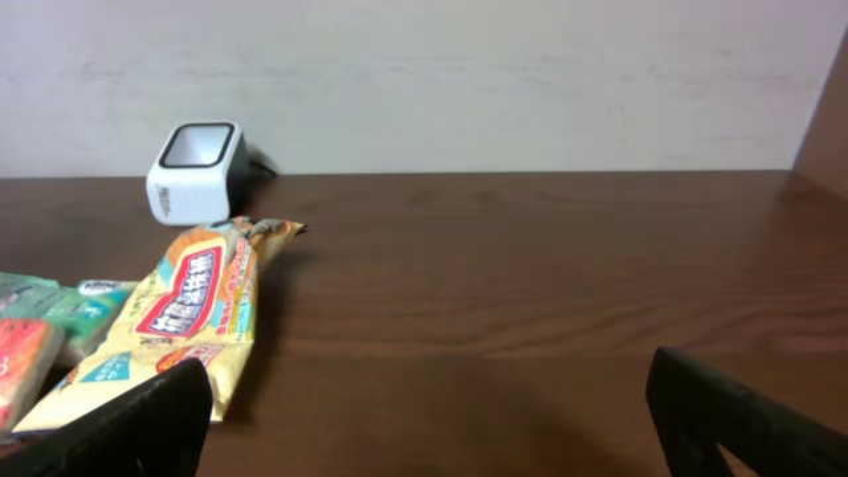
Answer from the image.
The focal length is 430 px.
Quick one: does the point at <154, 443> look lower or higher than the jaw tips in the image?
lower

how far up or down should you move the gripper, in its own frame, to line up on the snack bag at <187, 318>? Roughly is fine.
down by 11 centimeters

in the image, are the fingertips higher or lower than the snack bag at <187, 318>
lower

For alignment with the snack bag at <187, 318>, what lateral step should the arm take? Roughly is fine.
left by 17 centimeters

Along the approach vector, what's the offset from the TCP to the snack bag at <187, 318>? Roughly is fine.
18 centimeters

